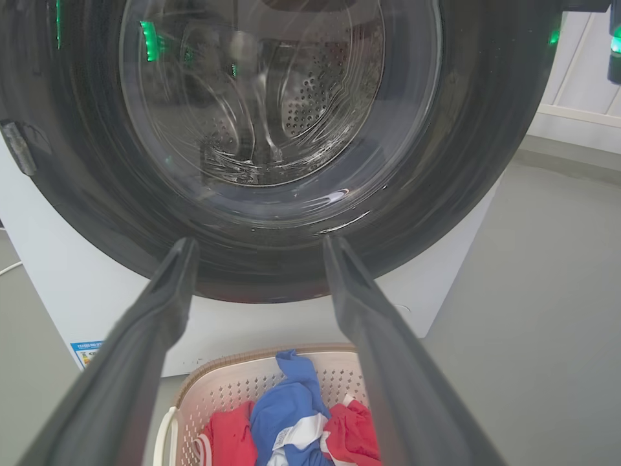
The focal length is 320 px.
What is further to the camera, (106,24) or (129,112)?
(129,112)

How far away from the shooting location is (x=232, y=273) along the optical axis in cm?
37.0

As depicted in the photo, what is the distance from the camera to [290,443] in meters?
0.38

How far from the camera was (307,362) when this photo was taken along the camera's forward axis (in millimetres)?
437

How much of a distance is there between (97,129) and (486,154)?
0.39 metres

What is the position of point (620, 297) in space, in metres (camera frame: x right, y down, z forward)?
(0.773, 0.161, 0.843)

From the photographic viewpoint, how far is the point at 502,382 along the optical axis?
623 millimetres

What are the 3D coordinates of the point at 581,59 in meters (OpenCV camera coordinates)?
(1.247, -0.798, 1.506)

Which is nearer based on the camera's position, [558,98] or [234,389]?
[234,389]

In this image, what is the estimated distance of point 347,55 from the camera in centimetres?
34.7

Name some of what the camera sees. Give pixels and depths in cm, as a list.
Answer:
- washing machine door [77,195]: 27.4 cm

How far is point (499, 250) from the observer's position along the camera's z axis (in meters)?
0.97

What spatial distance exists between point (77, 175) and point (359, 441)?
1.407 ft

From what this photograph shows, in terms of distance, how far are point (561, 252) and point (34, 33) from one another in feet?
4.04

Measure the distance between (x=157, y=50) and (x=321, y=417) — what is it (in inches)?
17.82

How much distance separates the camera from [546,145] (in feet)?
5.47

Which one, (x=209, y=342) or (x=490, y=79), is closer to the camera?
(x=490, y=79)

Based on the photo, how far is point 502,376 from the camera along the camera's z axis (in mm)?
634
